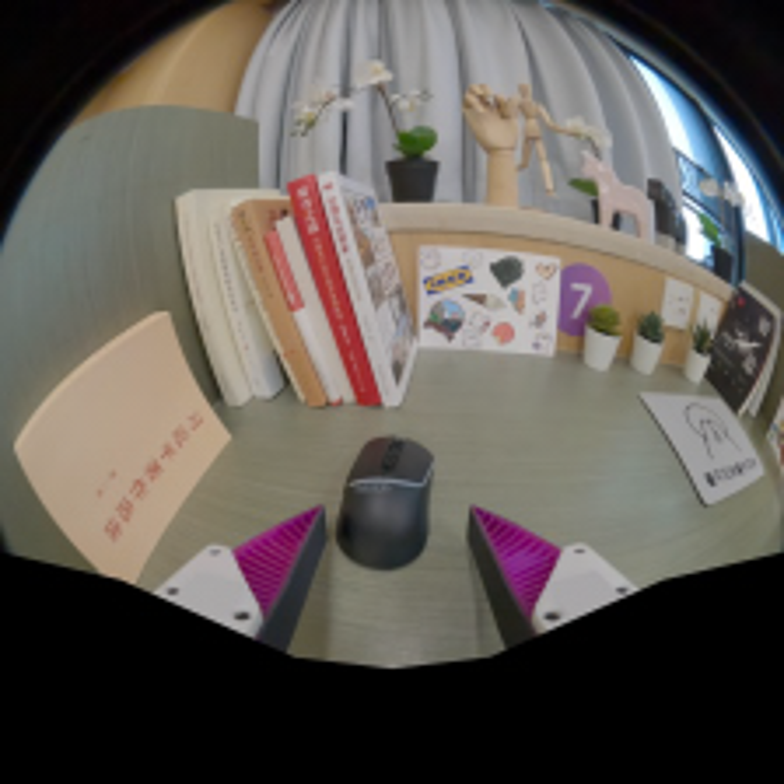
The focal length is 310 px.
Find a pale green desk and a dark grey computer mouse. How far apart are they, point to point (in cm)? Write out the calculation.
Pale green desk: at (526, 439), depth ≈ 27.0 cm
Dark grey computer mouse: at (383, 498), depth ≈ 18.2 cm
Gap in the image plane ≈ 13.5 cm
Depth gap = 27.0 − 18.2 = 8.8 cm
Straight-line distance = √(gap in the image plane² + depth gap²) = √(13.5² + 8.8²) = 16.1 cm
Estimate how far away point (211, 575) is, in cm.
7.5
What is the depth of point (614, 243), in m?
0.320
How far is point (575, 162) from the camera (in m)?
0.532
